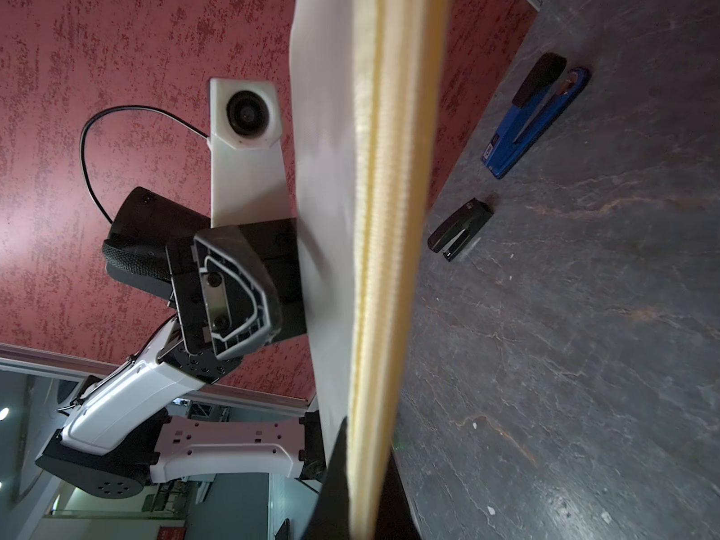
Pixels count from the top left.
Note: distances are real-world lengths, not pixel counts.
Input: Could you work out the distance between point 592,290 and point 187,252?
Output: Roughly 37.1 centimeters
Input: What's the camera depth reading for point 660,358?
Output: Roughly 25.9 centimeters
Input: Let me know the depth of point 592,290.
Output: Roughly 31.8 centimeters
